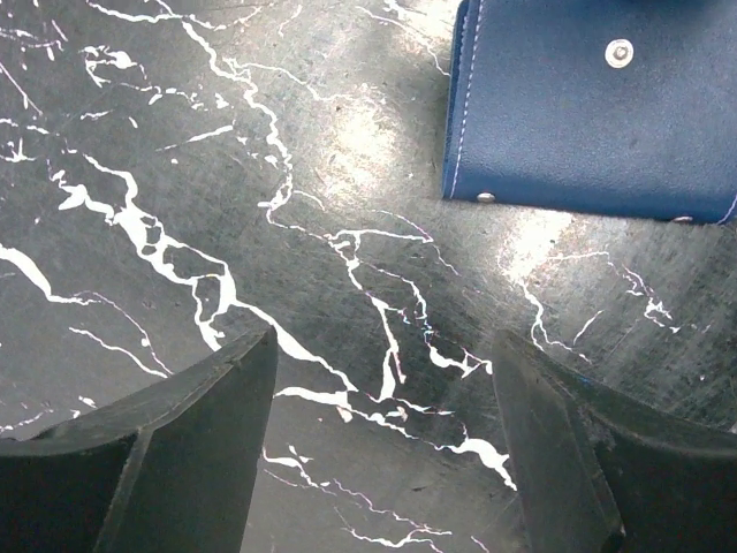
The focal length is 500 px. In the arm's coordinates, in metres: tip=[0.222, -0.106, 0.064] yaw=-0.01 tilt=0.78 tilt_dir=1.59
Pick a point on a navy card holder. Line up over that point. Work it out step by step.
Navy card holder: at (610, 91)
Spot straight below the gripper: (386, 313)
Error right in the picture ≈ 0.076 m
Error up in the picture ≈ 0.080 m
Picture right, in the arm's axes = (cos(yaw), sin(yaw)) = (cos(-0.01), sin(-0.01)) = (1.000, -0.010)
Picture up, in the arm's axes = (-sin(yaw), cos(yaw)) = (0.010, 1.000)
Move = error right × picture right + error up × picture up = 0.076 × (1.000, -0.010) + 0.080 × (0.010, 1.000) = (0.077, 0.079) m
Target = tip + move = (0.222, -0.106) + (0.077, 0.079) = (0.299, -0.027) m
Distance to move = √(0.077² + 0.079²) = 0.110 m
Lined up already (within 0.02 m)? 0.110 ≥ 0.02, so no
